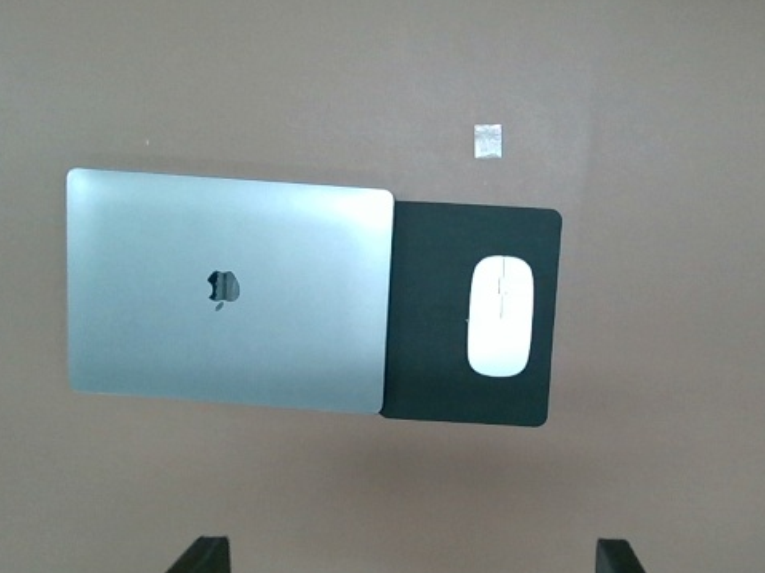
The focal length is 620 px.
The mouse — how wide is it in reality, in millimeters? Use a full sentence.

The span of the mouse from edge to edge is 58 millimeters.

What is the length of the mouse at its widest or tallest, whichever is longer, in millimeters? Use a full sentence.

In the real world, the longest dimension of the mouse is about 114 millimeters.

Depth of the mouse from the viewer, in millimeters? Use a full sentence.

Along the camera's viewing axis, the mouse is 580 millimeters out.

